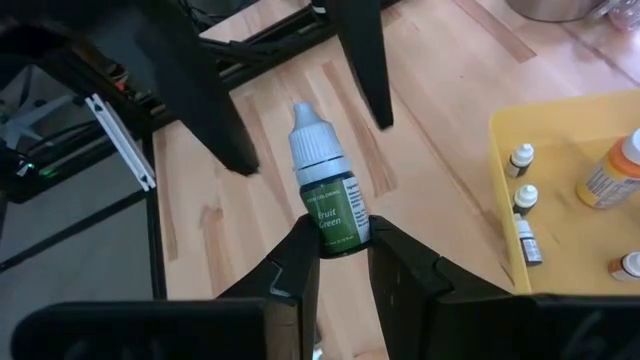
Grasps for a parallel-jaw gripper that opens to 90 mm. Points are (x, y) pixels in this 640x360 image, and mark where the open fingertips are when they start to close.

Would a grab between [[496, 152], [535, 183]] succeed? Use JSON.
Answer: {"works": false, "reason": "blocked"}

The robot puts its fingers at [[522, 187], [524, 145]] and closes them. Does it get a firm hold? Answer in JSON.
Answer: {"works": true}

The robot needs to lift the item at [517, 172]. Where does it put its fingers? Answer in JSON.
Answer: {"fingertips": [[513, 148], [520, 184]]}

